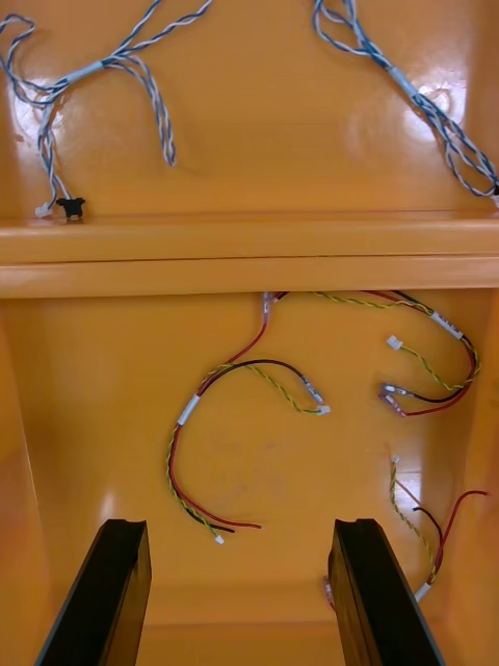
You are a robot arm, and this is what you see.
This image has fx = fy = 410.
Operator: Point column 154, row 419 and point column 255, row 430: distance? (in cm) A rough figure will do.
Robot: approximately 7 centimeters
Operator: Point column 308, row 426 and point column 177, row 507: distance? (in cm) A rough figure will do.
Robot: approximately 11 centimeters
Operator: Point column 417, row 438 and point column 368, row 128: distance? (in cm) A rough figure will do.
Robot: approximately 20 centimeters
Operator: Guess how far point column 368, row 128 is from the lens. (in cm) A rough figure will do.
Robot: approximately 22 centimeters
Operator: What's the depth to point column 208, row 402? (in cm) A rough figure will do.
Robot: approximately 26 centimeters
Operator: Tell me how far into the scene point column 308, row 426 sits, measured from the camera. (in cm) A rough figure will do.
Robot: approximately 27 centimeters
